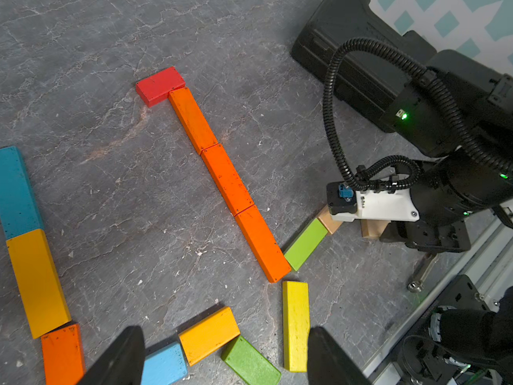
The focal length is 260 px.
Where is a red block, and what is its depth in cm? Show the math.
Position in the image: (154, 87)
Endpoints: (140, 96), (180, 75)
Size in pixels = √((180 − 140)² + (96 − 75)²) = 45 px
Real size ≈ 6.2 cm
Distance = focal length × real size / size in pixels = 260 × 6.2 / 45 = 35.8 cm
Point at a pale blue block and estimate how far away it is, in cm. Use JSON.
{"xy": [164, 369], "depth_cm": 25.1}
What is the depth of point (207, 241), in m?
0.317
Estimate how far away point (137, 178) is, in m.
0.315
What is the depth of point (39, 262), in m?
0.249
